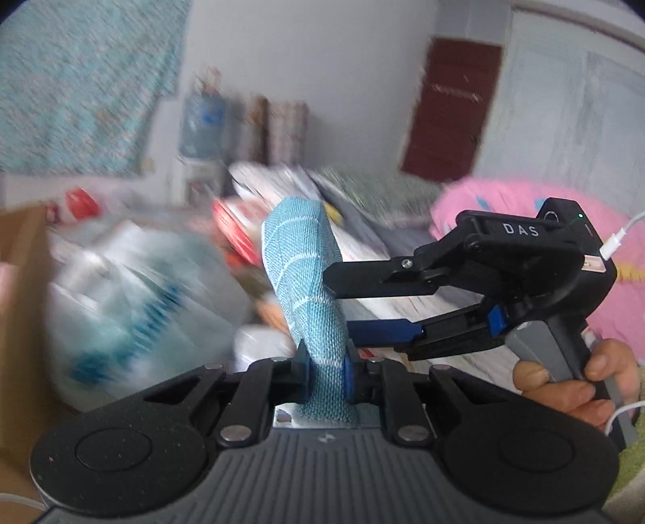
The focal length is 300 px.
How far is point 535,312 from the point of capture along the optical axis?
148mm

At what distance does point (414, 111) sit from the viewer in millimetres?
2549

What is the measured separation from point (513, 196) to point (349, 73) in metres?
1.856

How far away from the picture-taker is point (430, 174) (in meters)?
2.605

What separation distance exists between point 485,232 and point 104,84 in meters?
1.877

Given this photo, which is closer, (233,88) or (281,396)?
(281,396)

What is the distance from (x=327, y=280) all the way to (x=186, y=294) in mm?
163

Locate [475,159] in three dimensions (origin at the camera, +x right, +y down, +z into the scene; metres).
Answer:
(1.288, -1.012, 2.267)

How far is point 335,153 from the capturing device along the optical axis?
223.8 centimetres

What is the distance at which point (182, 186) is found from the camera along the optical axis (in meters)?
1.506

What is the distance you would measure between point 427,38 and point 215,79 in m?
2.186

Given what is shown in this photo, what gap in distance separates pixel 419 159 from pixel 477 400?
2933 millimetres

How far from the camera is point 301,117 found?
1.734 metres

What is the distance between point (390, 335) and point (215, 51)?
189.8cm

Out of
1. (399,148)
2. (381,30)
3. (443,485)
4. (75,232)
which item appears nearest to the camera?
(443,485)

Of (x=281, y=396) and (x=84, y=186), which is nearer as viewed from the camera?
(x=281, y=396)

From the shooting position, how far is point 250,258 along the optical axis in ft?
1.559

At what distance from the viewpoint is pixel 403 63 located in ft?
7.098

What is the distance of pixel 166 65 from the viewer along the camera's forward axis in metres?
1.215

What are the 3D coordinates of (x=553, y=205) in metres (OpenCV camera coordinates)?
(0.161, -0.050, 0.166)

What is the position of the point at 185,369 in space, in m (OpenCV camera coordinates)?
(-0.115, 0.076, 0.217)

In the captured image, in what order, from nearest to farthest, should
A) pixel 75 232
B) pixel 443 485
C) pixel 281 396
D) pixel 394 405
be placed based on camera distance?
pixel 443 485, pixel 394 405, pixel 281 396, pixel 75 232

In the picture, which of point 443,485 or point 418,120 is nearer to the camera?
point 443,485
